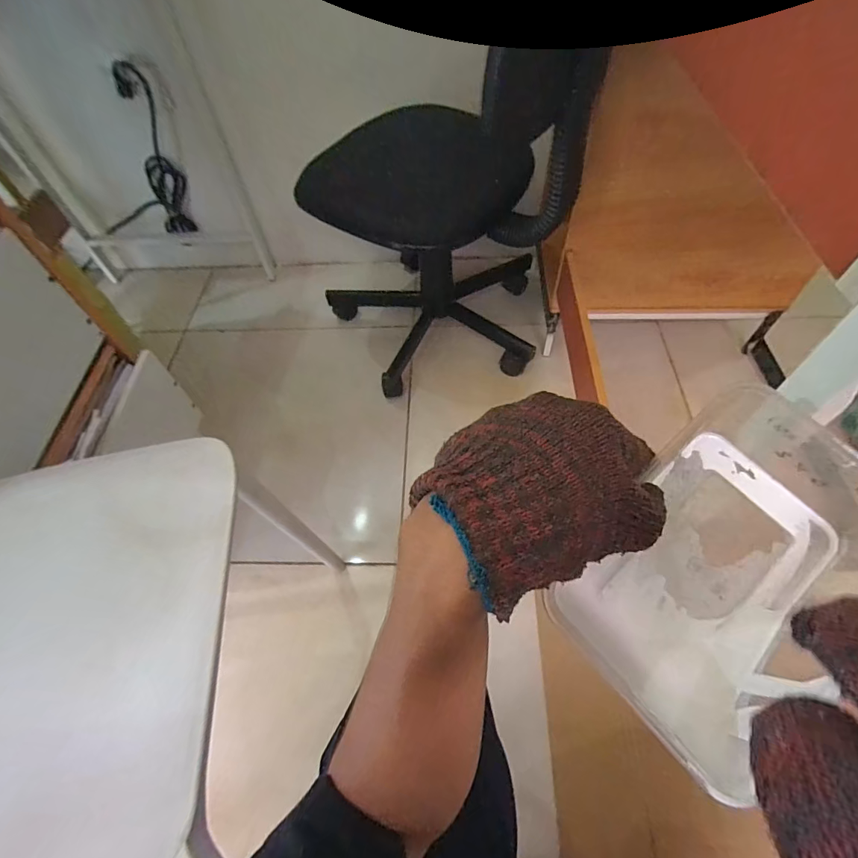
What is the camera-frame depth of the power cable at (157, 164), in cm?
109.6
